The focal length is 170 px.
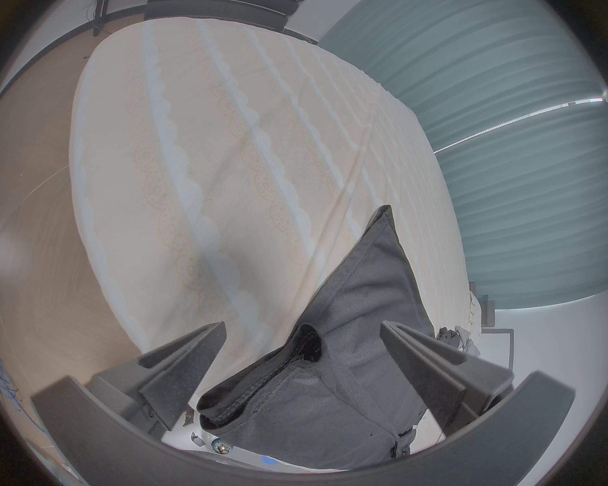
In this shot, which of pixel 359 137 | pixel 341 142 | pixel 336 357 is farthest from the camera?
pixel 359 137

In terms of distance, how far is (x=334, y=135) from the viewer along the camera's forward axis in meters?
0.205

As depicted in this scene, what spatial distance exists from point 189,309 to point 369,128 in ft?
1.266

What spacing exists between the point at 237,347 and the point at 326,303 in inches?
3.18

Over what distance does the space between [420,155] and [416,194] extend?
1.029 ft

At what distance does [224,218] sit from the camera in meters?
0.111

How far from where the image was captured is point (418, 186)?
0.391 m

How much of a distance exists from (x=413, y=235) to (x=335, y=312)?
10.02 inches

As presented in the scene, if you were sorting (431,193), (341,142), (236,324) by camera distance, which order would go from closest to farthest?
1. (236,324)
2. (341,142)
3. (431,193)

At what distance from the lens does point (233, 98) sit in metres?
0.126

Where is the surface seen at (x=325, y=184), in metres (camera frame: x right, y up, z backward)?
(0.023, 0.062, -0.175)

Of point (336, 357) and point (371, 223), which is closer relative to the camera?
point (336, 357)

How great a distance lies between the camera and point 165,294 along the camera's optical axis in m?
0.083

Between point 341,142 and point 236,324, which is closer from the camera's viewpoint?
point 236,324

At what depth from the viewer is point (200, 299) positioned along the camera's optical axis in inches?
3.73

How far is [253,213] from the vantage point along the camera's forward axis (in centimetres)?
12.4

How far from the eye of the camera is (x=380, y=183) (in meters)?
0.252

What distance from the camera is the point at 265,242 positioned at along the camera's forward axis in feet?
0.415

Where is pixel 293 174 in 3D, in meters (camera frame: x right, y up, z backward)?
(-0.010, 0.064, -0.152)

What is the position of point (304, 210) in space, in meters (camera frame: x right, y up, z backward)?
(0.001, 0.030, -0.153)

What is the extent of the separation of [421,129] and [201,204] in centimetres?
128.8

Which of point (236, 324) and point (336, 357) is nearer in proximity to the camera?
point (236, 324)

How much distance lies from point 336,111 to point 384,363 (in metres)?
0.368
